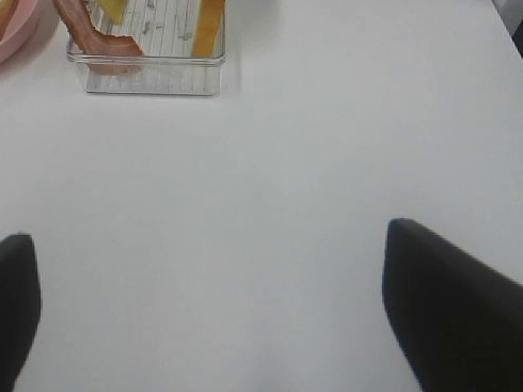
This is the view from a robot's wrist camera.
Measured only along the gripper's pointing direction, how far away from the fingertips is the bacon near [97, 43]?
Approx. 35.5 cm
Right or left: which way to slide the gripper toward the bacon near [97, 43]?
Left
